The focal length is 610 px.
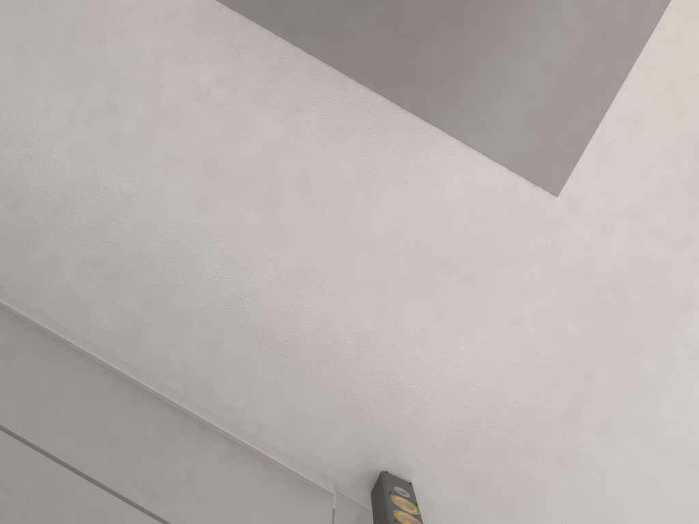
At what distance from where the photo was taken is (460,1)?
2.64 m

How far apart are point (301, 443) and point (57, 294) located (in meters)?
1.25

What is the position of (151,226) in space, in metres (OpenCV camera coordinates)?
(-0.86, -0.15, 2.64)

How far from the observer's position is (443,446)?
264 cm

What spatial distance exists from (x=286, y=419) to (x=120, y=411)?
2.41 feet

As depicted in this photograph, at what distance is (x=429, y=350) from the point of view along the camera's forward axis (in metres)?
2.64

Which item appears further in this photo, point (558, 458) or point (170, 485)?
point (558, 458)

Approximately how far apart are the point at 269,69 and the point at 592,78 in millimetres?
1407

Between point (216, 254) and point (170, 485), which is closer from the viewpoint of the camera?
point (170, 485)

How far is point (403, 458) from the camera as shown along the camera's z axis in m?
2.64

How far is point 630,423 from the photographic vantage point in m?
2.64

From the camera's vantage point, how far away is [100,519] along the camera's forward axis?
152cm

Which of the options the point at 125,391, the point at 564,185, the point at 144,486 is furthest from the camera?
the point at 564,185

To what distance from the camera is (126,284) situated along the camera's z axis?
264 cm

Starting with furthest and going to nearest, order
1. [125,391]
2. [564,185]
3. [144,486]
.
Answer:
[564,185] → [125,391] → [144,486]

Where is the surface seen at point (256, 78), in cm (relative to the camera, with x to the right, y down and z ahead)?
(-41, -80, 264)

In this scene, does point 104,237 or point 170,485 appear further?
point 104,237

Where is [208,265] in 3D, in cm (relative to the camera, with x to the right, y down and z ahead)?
(-61, 2, 264)

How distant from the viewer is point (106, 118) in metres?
2.64

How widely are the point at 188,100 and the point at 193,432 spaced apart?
1.40 metres

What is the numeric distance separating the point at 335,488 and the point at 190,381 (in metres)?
0.79

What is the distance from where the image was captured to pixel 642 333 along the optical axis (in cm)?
264

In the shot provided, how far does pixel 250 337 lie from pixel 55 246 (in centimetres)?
94
